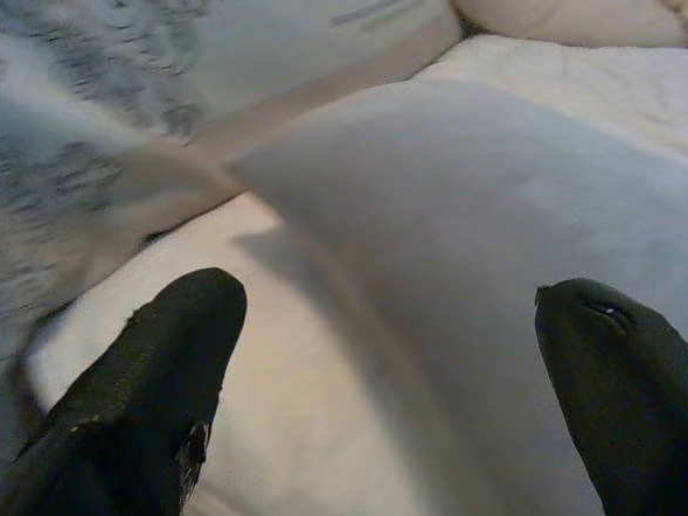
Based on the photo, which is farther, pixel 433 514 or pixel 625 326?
pixel 433 514

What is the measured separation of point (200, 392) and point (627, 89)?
0.887 m

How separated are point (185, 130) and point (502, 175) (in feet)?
0.966

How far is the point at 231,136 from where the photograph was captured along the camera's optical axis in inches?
18.59

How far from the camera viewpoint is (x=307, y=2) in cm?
54.3

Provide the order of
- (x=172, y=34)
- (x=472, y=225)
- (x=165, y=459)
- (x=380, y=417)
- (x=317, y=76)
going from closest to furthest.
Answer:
(x=165, y=459) → (x=472, y=225) → (x=380, y=417) → (x=172, y=34) → (x=317, y=76)

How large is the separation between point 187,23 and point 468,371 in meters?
0.388

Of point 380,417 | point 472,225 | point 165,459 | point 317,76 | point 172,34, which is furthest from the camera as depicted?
point 317,76

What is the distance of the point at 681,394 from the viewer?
0.062 m

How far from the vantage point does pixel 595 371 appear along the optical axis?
0.078m

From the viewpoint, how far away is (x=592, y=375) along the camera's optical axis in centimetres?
7.9

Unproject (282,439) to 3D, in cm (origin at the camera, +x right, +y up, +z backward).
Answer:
(-4.0, -11.7, -30.8)

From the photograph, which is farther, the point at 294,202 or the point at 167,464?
the point at 294,202

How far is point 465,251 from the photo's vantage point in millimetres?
227

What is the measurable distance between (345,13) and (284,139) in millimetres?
328

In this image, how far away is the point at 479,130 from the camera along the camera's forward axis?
0.294 m

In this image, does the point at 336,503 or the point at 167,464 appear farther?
the point at 336,503

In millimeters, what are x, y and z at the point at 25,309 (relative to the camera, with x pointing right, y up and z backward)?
(-223, -36, -334)

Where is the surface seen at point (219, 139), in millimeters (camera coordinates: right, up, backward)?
(-120, 114, -460)

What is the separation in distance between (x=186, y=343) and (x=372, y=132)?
0.271 meters

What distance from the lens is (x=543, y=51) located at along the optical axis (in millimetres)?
926

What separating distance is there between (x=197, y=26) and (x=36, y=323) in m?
0.285

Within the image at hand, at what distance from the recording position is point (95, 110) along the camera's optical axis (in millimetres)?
364
